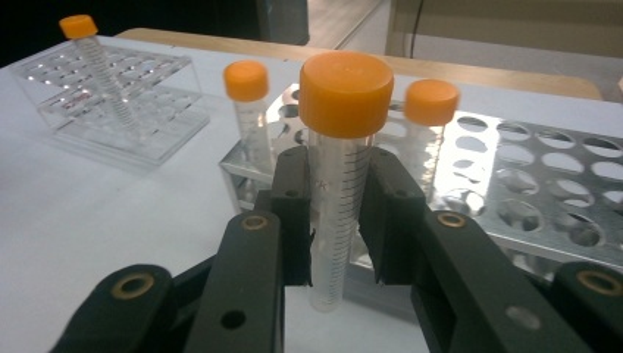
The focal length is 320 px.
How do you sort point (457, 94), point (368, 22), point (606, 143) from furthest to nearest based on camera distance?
point (368, 22)
point (606, 143)
point (457, 94)

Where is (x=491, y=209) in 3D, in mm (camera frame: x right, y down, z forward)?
(86, 15, 151)

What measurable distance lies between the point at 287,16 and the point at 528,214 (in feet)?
6.154

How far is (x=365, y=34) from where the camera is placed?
2351 mm

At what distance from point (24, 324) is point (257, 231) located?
0.219 m

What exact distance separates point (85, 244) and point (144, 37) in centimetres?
50.1

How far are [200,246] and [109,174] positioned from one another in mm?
133

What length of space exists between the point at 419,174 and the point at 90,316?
130 millimetres

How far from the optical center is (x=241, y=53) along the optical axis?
52.4 centimetres

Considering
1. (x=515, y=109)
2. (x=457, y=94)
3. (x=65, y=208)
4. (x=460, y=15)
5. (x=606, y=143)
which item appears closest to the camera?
(x=457, y=94)

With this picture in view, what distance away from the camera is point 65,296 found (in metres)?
0.206

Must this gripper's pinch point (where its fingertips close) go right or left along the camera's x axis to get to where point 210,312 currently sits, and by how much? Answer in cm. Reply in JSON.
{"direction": "left", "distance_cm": 2.5}

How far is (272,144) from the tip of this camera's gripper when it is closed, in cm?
9.1

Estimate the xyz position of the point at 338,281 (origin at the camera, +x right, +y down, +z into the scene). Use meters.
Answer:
(0.010, 0.037, 0.113)

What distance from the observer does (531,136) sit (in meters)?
0.191

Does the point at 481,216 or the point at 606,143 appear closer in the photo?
the point at 481,216

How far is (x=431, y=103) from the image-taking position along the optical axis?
12.1 centimetres

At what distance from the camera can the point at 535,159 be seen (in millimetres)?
175

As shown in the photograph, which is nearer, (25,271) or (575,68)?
(25,271)

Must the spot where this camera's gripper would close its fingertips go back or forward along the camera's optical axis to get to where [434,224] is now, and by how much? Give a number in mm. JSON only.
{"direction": "back", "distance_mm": 40}

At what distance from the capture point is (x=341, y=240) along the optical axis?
9.4cm

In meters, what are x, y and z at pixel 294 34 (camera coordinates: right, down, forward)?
(-0.094, -0.855, 1.902)

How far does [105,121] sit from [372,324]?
11.29 inches

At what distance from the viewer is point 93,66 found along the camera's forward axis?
0.255m

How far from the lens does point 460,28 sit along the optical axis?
1325 mm

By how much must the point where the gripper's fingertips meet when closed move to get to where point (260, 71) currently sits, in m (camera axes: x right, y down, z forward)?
(-0.032, -0.058, 0.036)

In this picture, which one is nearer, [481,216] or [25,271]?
[481,216]
